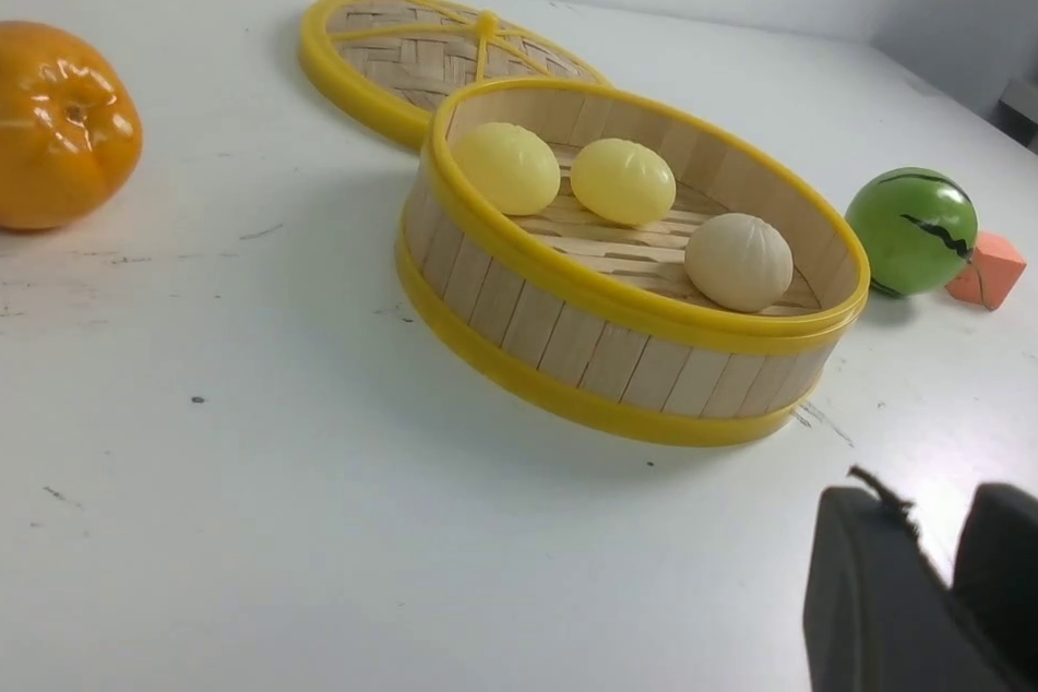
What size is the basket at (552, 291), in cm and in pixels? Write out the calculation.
Physical span ≈ 19.9 cm
Edges: (415, 181), (832, 348)
Span in pixels = √((832 − 415)² + (348 − 181)²) = 449 px
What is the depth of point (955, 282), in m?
0.633
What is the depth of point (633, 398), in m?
0.409
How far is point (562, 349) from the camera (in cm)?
40.3
